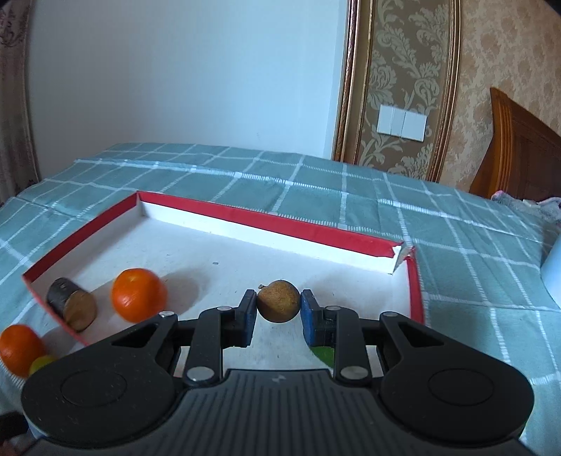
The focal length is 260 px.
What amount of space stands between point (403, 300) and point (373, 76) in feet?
2.275

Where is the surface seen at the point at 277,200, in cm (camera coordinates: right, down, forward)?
(0.0, -4.8, 37.7)

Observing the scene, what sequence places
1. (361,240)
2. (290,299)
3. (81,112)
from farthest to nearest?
(81,112), (361,240), (290,299)

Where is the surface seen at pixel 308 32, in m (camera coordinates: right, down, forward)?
(0.095, -0.623, 0.633)

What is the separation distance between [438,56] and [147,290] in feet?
3.143

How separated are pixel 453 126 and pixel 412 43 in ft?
1.158

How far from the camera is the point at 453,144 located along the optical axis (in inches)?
31.07

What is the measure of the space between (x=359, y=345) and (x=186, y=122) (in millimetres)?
887

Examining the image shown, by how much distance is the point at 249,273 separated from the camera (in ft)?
0.779

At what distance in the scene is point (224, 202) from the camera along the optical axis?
0.359m

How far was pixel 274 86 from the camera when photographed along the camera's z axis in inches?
28.85

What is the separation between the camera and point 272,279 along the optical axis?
0.233 m

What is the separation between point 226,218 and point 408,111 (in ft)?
2.371

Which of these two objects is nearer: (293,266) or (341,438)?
(341,438)

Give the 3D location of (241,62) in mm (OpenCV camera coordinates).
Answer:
(-113, -533, 686)

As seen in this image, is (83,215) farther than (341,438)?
Yes

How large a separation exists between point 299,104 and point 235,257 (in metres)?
0.678

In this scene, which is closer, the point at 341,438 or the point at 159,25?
the point at 341,438

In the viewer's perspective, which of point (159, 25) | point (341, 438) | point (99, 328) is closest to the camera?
point (341, 438)

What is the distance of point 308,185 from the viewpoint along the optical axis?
0.425m

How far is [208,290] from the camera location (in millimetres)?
216

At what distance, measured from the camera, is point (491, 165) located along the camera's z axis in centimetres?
73.2

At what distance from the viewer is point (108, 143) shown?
79.5 cm
